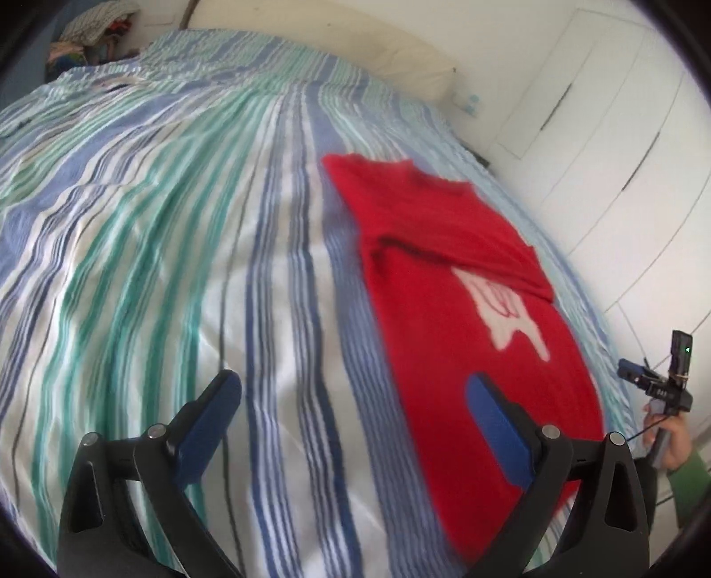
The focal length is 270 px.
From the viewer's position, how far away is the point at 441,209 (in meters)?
0.364

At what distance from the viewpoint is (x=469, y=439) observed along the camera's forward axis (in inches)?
5.58

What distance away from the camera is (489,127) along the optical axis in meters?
1.649

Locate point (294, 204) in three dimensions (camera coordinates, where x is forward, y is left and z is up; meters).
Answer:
(0.230, 0.048, 0.079)

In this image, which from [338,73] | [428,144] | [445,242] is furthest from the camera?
[338,73]

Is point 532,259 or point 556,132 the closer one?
point 532,259

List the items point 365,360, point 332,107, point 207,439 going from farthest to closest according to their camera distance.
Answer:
point 332,107, point 365,360, point 207,439

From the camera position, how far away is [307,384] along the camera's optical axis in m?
0.133

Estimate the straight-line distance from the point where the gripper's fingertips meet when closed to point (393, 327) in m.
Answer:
0.061

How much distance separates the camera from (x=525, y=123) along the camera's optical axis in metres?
1.418

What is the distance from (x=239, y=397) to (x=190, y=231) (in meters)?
0.122

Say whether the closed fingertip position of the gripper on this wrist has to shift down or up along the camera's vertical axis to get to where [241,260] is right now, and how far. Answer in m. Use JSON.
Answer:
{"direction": "up", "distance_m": 0.056}

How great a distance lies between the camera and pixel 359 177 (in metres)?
0.304

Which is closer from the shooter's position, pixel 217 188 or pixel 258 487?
pixel 258 487

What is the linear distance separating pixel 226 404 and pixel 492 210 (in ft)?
1.691

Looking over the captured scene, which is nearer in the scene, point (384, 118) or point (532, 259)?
point (532, 259)

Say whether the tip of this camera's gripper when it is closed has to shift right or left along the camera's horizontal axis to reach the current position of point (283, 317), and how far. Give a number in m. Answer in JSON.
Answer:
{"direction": "left", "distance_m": 0.037}

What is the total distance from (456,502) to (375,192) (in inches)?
11.76

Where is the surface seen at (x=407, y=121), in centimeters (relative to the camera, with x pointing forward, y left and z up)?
(99.7, -25.3, 74.9)

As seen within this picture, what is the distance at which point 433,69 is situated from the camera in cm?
118.1

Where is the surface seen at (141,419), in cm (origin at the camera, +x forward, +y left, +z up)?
(8.3, 8.9, -5.3)

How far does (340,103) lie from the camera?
0.779 meters

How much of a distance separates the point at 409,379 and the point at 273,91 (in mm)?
750

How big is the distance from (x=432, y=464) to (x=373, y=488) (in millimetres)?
39

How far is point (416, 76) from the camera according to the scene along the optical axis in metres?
1.213

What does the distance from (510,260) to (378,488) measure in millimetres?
349

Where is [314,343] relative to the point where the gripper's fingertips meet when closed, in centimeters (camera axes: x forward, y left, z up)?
(2.0, 1.9, 0.7)
